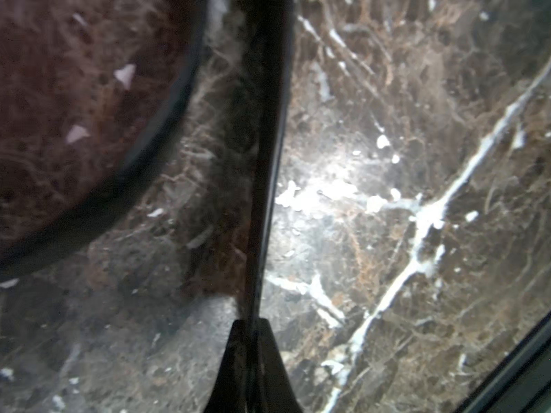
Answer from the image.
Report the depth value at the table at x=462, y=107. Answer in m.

0.11 m

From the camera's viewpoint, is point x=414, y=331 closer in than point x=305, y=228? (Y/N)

N

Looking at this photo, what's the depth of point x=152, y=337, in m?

0.10 m

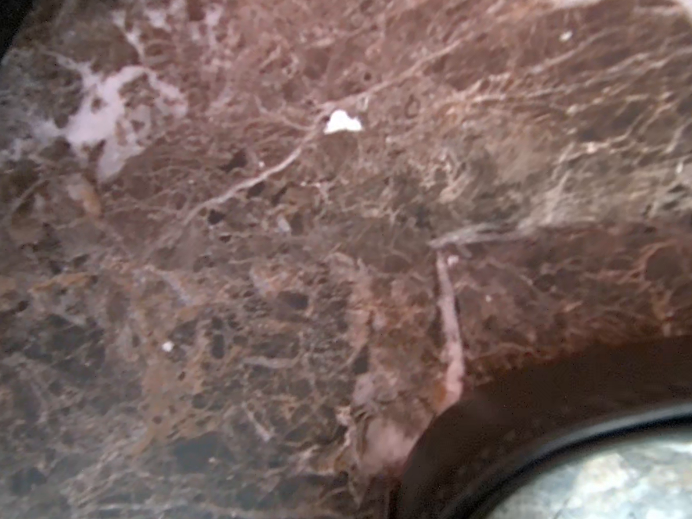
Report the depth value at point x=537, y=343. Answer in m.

0.08 m

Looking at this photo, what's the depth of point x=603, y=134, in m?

0.08 m

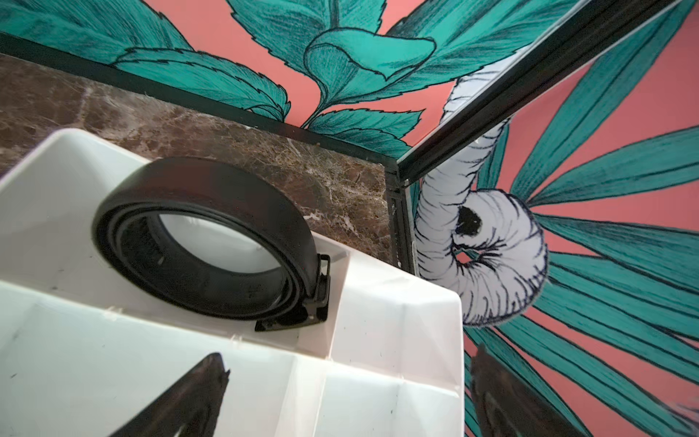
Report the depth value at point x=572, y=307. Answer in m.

0.22 m

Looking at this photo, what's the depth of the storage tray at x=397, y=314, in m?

0.27 m

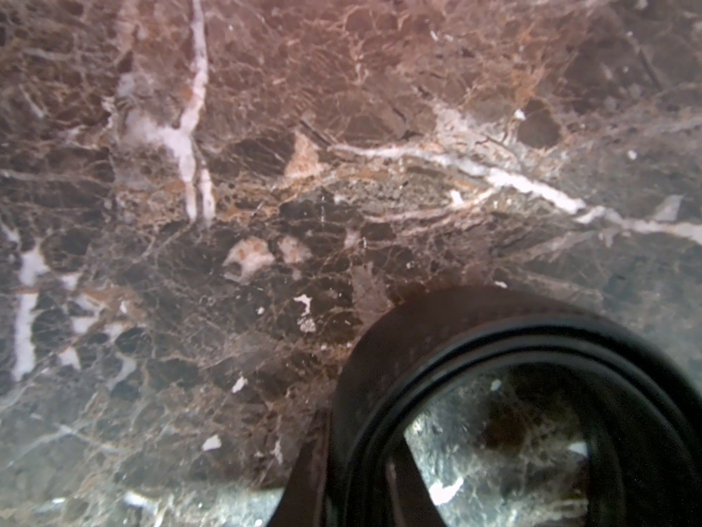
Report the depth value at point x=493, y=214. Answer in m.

0.10 m

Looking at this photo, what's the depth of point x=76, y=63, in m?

0.09 m

